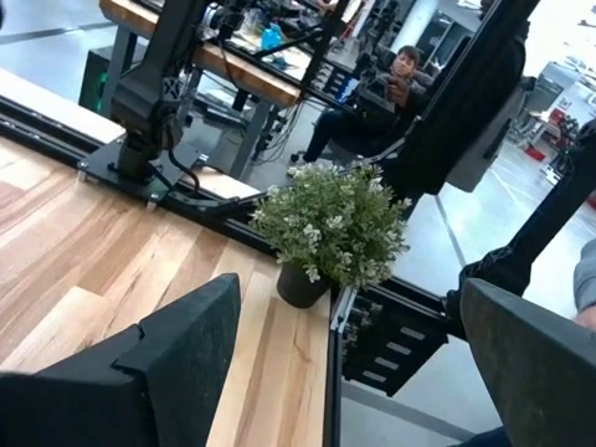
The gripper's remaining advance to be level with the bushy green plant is 0.35 m.
